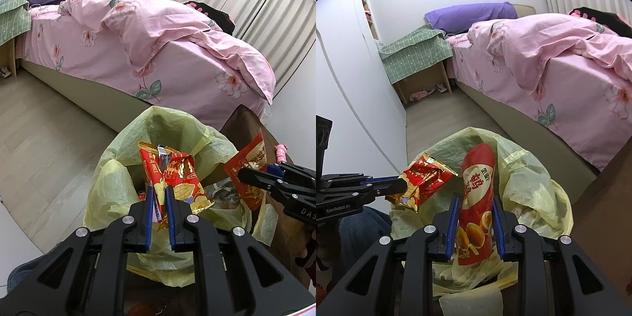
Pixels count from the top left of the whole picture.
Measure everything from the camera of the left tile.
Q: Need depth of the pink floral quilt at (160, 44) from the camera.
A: The z-distance from the camera to the pink floral quilt at (160, 44) is 37.8 centimeters.
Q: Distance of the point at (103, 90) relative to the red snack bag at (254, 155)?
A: distance from the red snack bag at (254, 155) to the point at (103, 90) is roughly 67.1 centimeters
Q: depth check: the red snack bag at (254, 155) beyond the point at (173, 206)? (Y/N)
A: Y
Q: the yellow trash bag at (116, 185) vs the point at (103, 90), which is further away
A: When the yellow trash bag at (116, 185) and the point at (103, 90) are compared by camera distance, the farther is the point at (103, 90).
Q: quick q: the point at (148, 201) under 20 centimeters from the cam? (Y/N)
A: Y
